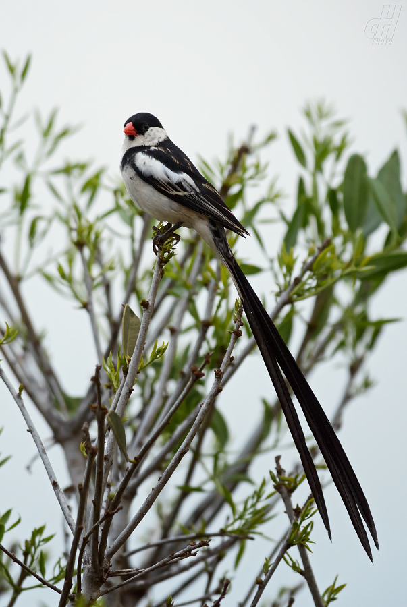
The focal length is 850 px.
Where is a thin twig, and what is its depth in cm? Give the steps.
Location: (184, 444)
Endpoints: (109, 560), (241, 307)
Apparent size = √((241 − 109)² + (560 − 307)²) = 285 px
True size ≈ 13.9 cm
Distance from the camera = focal length × true size / apparent size = 850 × 13.9 / 285 = 41.5 cm
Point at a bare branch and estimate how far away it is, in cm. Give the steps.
Location: (133, 359)
Endpoints: (103, 479), (162, 258)
Apparent size = √((162 − 103)² + (479 − 258)²) = 229 px
True size ≈ 11.5 cm
Distance from the camera = focal length × true size / apparent size = 850 × 11.5 / 229 = 42.7 cm
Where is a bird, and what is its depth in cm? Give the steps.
Location: (211, 220)
Endpoints: (133, 115), (376, 547)
Apparent size = √((376 − 133)² + (547 − 115)²) = 496 px
True size ≈ 32.0 cm
Distance from the camera = focal length × true size / apparent size = 850 × 32.0 / 496 = 54.8 cm
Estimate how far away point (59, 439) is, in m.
0.655
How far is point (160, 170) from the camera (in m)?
0.558
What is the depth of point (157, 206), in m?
0.553
